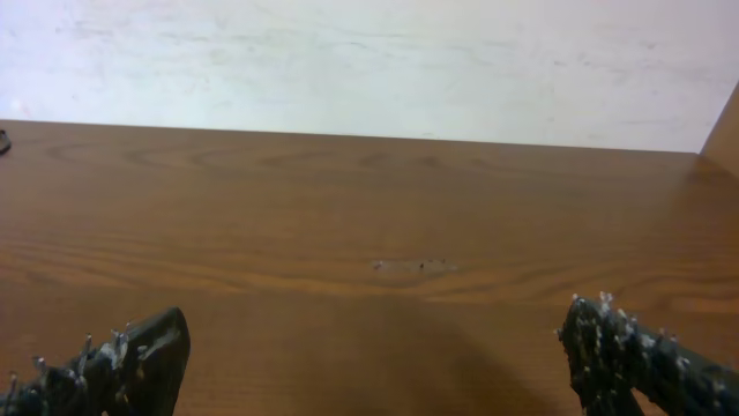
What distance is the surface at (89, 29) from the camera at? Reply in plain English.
The surface at (89, 29) is at a depth of 53.6 centimetres.

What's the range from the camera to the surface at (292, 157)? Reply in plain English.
Looking through the camera, the surface at (292, 157) is about 54.4 centimetres away.

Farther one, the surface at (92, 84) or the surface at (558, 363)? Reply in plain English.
Depth comparison of the surface at (92, 84) and the surface at (558, 363): the farther is the surface at (92, 84).

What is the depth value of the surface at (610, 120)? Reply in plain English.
The camera sees the surface at (610, 120) at a depth of 59.5 centimetres.

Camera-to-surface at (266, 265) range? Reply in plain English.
The z-distance from the camera to the surface at (266, 265) is 35.4 centimetres.

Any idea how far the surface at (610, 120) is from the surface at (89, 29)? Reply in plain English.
The surface at (610, 120) and the surface at (89, 29) sit about 80.2 centimetres from each other.

